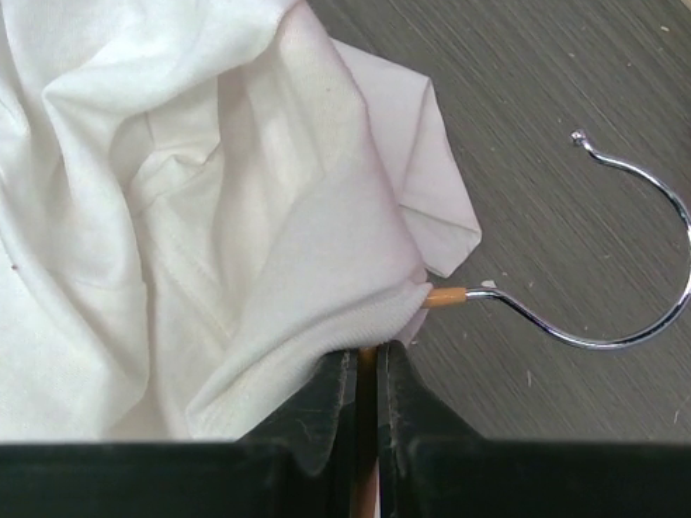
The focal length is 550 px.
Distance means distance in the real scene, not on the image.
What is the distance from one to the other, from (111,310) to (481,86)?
321 millimetres

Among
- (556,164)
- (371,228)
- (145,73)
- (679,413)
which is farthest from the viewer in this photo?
(556,164)

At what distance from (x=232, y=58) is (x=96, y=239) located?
0.064m

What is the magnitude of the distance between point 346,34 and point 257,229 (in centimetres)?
28.6

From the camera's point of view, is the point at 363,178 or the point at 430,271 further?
the point at 430,271

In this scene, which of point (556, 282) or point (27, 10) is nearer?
point (27, 10)

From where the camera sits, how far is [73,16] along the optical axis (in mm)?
162

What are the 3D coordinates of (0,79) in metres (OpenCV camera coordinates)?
(-0.093, -0.048, 0.155)

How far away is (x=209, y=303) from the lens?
0.175 metres

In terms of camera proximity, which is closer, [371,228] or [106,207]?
[371,228]

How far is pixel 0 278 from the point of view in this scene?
0.508 ft

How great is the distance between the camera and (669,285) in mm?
353

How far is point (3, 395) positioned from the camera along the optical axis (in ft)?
0.494

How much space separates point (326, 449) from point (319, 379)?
3.5 centimetres

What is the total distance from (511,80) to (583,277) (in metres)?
0.151

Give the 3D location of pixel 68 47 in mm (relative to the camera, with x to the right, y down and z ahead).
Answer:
(-79, -60, 163)

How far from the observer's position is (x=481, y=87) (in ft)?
1.302

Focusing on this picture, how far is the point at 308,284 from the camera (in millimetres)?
126

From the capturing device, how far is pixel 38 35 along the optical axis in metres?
0.160

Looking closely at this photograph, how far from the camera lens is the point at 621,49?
398 millimetres

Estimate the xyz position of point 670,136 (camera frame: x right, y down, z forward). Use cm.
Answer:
(23.0, -8.7, 37.9)

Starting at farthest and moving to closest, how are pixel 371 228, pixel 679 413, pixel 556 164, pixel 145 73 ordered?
pixel 556 164 → pixel 679 413 → pixel 145 73 → pixel 371 228

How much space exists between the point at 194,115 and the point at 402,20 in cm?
29.5
